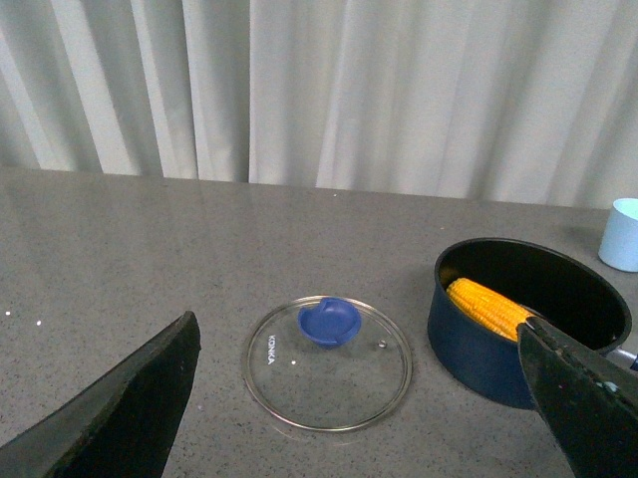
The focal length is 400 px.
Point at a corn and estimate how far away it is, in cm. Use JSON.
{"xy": [499, 314], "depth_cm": 37.7}
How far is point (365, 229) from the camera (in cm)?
62.8
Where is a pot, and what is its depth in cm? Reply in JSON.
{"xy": [561, 291], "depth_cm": 42.2}
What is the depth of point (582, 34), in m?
0.560
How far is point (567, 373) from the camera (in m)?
0.081
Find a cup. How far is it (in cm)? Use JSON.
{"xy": [619, 246], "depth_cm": 53.2}
